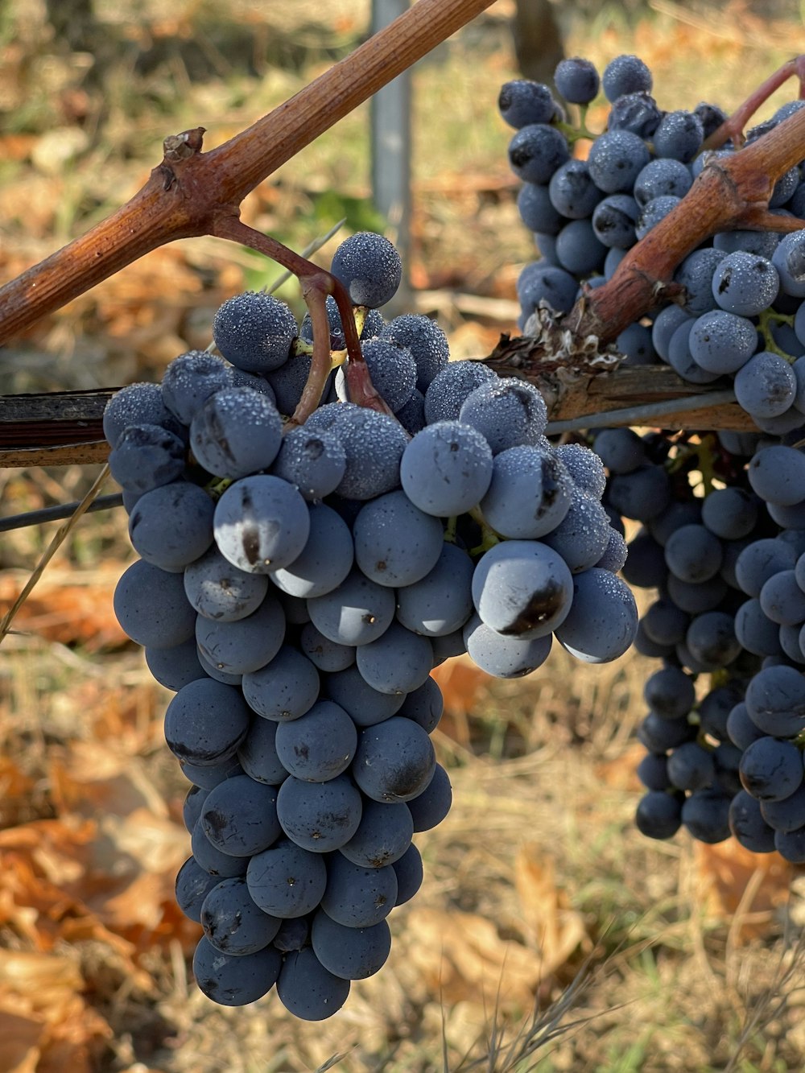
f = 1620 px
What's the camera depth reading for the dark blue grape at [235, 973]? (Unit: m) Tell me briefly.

The camera is separated from the dark blue grape at [235, 973] by 0.270 metres.

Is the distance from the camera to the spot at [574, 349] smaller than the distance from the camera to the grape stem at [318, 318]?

nope

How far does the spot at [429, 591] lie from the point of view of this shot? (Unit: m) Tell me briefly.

The spot at [429, 591] has a depth from the camera of 0.246 metres.

